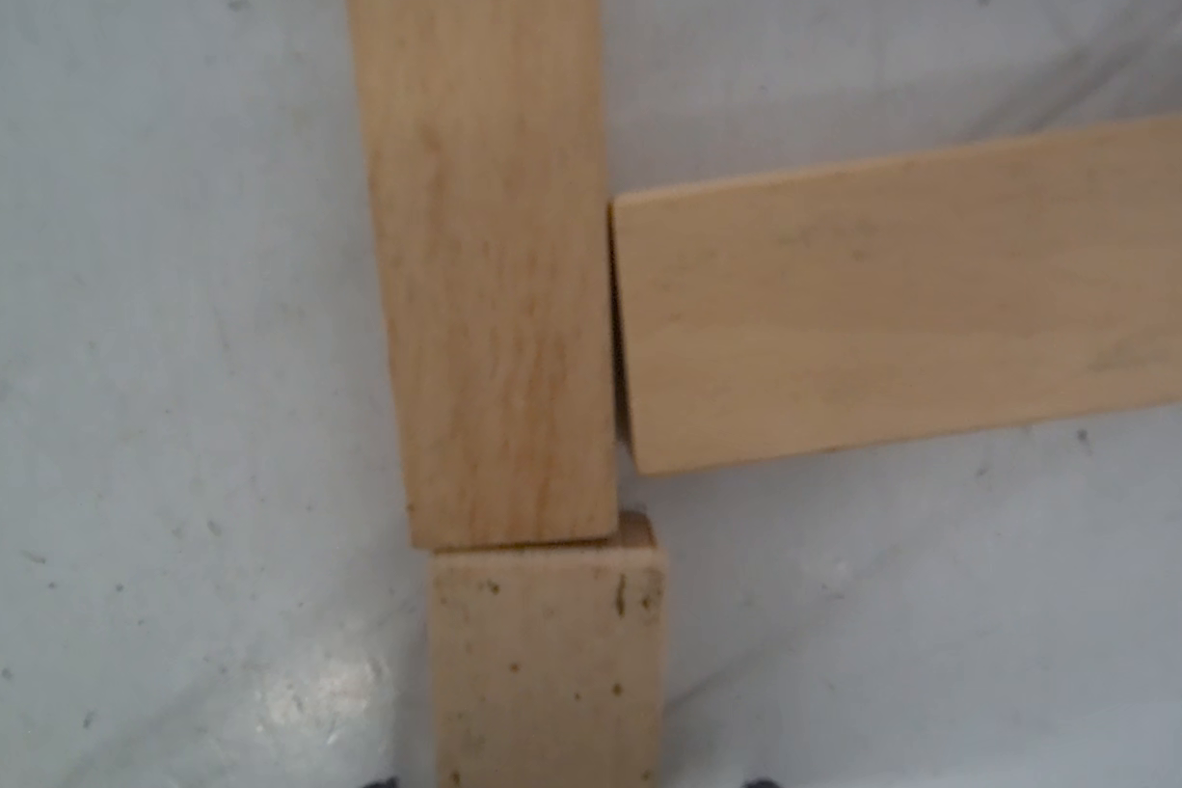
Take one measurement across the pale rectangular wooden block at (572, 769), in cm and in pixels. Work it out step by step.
Actual size ≈ 2.9 cm
Opposite edges: (435, 769), (656, 769)
Apparent size = 656 − 435 = 221 px
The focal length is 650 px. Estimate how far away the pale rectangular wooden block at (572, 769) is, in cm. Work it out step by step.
Depth = focal length × actual size ÷ apparent size = 650 × 2.9 ÷ 221 = 8.5 cm
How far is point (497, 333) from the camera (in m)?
0.07
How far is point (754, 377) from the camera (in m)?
0.07
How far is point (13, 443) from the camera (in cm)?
8.5
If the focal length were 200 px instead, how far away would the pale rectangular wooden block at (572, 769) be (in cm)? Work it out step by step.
Depth = focal length × actual size ÷ apparent size = 200 × 2.9 ÷ 221 = 2.6 cm
